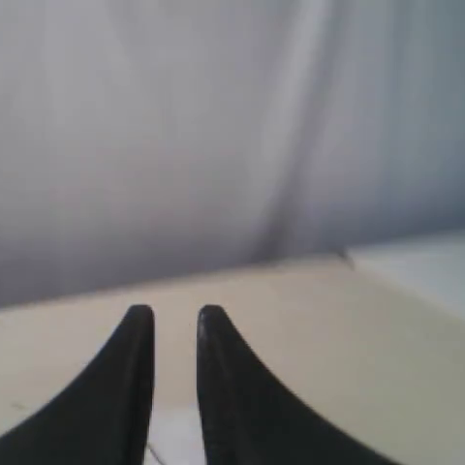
Prompt: Give the depth of the tray seen at (x=171, y=438) relative to the camera. Roughly is fine.
Response: That's 493 mm.

Prompt: how much sideways and how much vertical for the gripper to target the tray seen at (x=171, y=438)
Roughly is fine.
Response: The move is 1 mm to the left and 319 mm down.

